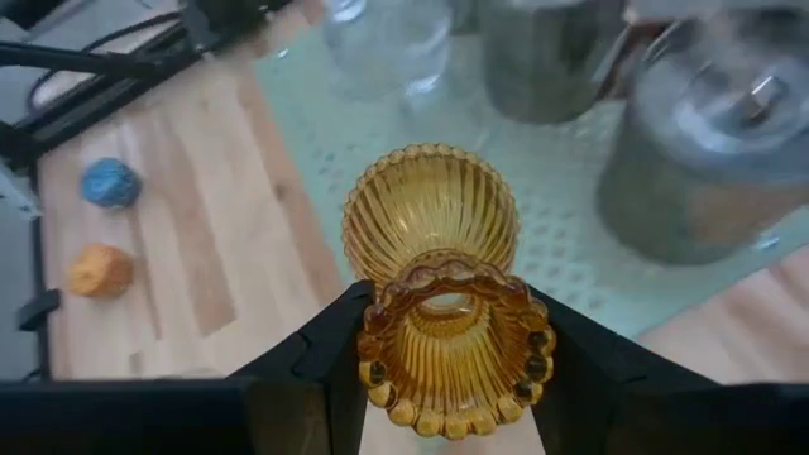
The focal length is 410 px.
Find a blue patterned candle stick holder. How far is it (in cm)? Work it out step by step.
Pixel: (110, 182)
Endpoints: (100, 205), (121, 162)
Size in pixels = √((121 − 100)² + (205 − 162)²) = 48 px
Real size ≈ 6.0 cm
Distance from the camera = focal length × real size / size in pixels = 410 × 6.0 / 48 = 51.2 cm
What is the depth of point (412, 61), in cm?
30.3
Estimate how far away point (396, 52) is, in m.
0.309
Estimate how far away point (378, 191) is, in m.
0.098
